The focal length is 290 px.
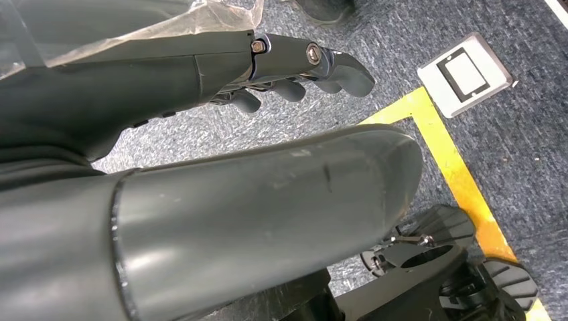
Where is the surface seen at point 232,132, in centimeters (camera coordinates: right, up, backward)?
(-18.4, 9.2, -101.5)

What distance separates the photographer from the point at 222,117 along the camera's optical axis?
3.390 ft

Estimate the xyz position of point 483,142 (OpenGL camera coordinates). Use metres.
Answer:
(0.435, 0.035, -0.627)

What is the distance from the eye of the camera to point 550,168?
57.2 cm

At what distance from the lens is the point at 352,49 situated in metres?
0.78

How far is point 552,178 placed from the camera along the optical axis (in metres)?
0.57

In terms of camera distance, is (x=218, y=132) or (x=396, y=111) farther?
(x=218, y=132)

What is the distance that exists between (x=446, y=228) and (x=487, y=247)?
92 millimetres

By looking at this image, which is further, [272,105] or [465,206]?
[272,105]

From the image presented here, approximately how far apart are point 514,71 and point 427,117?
18.6 centimetres

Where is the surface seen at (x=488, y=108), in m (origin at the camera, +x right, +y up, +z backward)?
(0.442, 0.108, -0.620)

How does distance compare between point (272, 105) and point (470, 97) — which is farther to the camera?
point (272, 105)

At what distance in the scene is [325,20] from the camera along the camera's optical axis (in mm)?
808

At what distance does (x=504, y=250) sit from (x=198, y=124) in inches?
38.91

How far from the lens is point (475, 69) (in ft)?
2.06

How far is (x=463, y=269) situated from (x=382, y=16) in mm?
688

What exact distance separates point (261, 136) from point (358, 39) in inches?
16.30

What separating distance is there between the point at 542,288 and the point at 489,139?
1.056 feet

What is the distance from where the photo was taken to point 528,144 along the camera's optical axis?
1.926 feet

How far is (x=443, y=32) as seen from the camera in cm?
66.4

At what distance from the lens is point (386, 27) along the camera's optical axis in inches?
28.78
